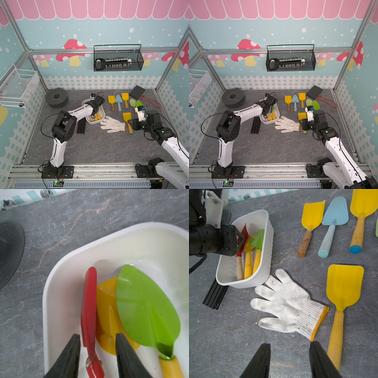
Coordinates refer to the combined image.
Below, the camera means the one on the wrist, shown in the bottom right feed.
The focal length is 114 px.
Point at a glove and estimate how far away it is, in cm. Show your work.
Location: (287, 303)
Opposite edges: (257, 286), (315, 334)
Span in the image = √((315 − 257)² + (334 − 286)²) = 75 px
Physical span ≈ 20.6 cm
Distance from the camera = focal length × physical span / span in the image = 114 × 20.6 / 75 = 31.3 cm
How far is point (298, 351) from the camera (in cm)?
25.5
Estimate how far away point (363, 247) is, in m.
0.288
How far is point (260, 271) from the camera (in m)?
0.297
